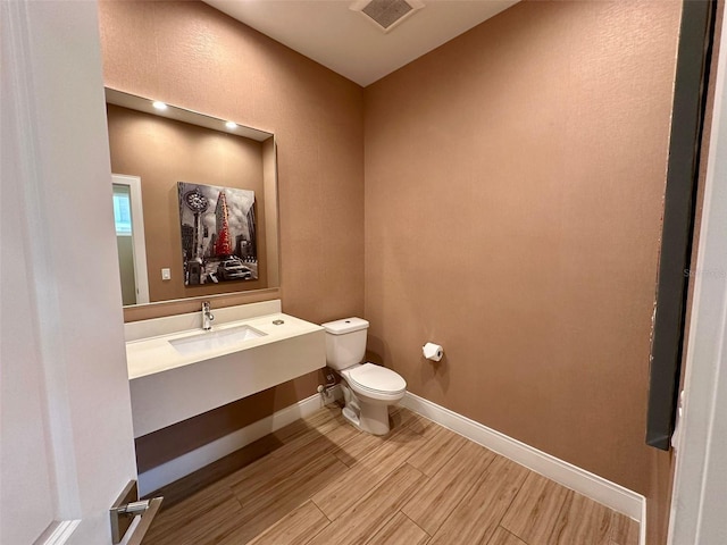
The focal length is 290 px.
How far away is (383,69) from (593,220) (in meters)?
1.85

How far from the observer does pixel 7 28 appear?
33 cm

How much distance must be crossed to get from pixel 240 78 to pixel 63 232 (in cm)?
190

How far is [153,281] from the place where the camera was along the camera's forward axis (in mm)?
1611

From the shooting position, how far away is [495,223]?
72.1 inches

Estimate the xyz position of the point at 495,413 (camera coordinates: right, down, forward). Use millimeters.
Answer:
(872, 932, 1915)

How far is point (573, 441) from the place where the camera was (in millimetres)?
1622

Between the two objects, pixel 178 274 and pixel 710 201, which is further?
pixel 178 274

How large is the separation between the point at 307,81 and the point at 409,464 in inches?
108

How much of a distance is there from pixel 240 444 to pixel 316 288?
3.85 ft

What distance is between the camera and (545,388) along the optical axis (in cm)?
170

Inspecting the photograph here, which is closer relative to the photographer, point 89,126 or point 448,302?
point 89,126

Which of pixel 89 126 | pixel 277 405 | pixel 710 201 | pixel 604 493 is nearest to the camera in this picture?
pixel 710 201

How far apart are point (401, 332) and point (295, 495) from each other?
1295 millimetres

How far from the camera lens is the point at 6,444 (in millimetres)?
305

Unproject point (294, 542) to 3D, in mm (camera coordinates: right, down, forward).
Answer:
(-316, 1241, 1337)

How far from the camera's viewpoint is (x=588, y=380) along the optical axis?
1552mm

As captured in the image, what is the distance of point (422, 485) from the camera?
5.41ft

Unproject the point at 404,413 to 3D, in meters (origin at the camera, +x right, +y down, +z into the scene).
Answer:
(0.34, 1.15, 2.36)

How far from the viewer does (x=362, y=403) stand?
2.12 metres

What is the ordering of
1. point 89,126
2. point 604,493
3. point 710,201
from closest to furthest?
point 710,201, point 89,126, point 604,493

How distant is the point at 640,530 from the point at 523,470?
517mm

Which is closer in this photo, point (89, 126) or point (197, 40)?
point (89, 126)
